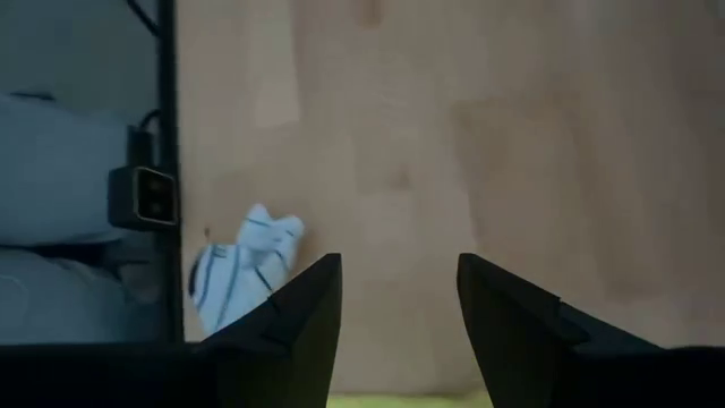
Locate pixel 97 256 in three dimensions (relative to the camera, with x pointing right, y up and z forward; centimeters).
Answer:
(-44.0, -8.3, 60.0)

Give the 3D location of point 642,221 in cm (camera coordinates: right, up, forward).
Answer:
(20.6, -1.1, 27.1)

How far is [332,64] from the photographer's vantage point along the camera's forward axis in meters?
0.330

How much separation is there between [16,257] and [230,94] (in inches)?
17.47

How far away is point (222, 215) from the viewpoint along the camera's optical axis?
0.318 metres

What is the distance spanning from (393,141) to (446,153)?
0.148 ft

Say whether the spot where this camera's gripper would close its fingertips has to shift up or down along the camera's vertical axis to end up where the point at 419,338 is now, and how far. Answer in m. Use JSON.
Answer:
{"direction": "down", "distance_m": 0.081}

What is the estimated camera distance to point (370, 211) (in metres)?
0.301

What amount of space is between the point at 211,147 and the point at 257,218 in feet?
0.292

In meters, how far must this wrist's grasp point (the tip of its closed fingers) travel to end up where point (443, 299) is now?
0.185

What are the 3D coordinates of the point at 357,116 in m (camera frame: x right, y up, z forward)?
(-0.007, 0.078, 0.318)

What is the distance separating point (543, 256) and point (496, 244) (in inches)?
1.37

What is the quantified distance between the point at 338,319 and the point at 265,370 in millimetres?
48

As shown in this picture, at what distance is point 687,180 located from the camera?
272 mm

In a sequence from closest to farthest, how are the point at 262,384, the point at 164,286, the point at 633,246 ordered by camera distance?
the point at 262,384, the point at 633,246, the point at 164,286

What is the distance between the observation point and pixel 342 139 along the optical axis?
1.035ft

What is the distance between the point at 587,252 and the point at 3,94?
74.9 cm

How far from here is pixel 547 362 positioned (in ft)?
0.207

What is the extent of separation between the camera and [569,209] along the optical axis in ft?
0.919

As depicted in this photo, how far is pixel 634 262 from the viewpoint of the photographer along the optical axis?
26.7 cm

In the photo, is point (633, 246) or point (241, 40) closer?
point (633, 246)

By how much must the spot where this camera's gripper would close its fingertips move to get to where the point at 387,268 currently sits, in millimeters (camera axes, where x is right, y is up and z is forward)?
(7, -30, 181)

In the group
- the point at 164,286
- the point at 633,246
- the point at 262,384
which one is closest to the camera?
the point at 262,384

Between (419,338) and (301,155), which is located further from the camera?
(301,155)

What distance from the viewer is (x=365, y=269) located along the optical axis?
11.52 inches

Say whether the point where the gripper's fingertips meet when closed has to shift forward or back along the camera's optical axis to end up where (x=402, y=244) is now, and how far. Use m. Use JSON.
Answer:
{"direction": "forward", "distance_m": 0.183}

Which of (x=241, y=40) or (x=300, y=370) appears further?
(x=241, y=40)
